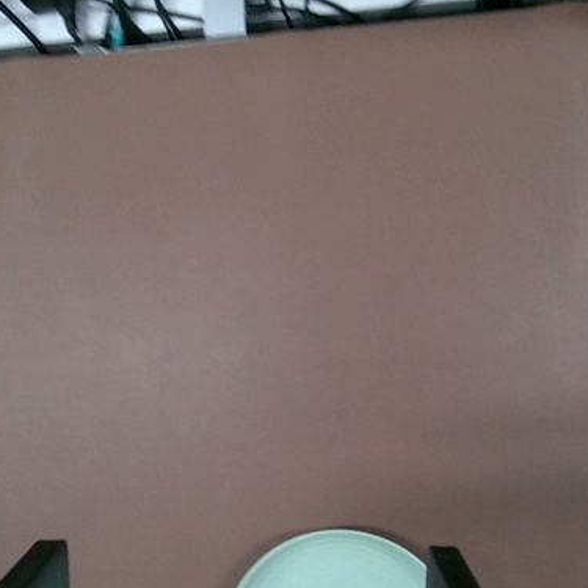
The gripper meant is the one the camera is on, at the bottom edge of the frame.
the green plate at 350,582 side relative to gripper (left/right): right
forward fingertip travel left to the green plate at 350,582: 347 mm
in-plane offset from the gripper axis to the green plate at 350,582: right 64 mm, down 173 mm
